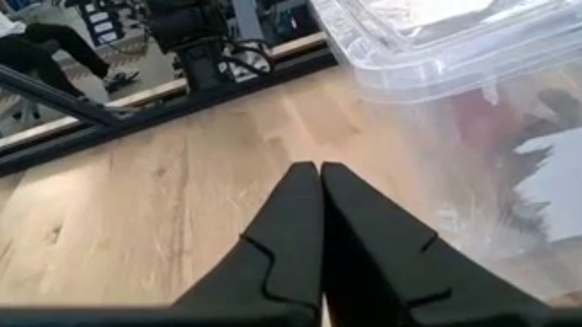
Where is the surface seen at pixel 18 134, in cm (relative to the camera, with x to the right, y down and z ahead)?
(-40.6, -4.4, 84.3)

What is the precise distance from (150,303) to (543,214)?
267 millimetres

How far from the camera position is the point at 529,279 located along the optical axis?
0.317 m

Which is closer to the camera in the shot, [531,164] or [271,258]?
[271,258]

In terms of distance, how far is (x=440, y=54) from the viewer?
236 millimetres

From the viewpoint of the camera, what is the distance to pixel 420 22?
300 millimetres

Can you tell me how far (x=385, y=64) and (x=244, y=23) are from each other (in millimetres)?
496

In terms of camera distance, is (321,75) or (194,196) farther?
(321,75)

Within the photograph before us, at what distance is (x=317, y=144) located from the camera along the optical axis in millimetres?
565

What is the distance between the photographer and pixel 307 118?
63.2 centimetres

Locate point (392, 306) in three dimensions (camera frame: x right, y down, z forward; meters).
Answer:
(0.011, 0.016, 0.067)

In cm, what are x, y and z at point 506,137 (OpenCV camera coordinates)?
(9.7, -1.2, 26.7)

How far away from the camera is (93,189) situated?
2.056 ft

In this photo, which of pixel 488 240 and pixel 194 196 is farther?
pixel 194 196

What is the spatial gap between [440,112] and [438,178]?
3.7cm

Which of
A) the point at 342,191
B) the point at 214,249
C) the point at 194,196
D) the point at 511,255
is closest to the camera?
the point at 342,191

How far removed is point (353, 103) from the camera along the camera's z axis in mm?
630

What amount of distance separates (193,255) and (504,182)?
259 millimetres

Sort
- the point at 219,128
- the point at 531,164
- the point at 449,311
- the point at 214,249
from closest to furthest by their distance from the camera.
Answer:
the point at 449,311 → the point at 531,164 → the point at 214,249 → the point at 219,128

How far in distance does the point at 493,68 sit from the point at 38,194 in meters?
0.565

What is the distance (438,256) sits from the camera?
0.239 ft

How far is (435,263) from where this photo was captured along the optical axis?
70mm

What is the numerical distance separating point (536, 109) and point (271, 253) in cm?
22.1
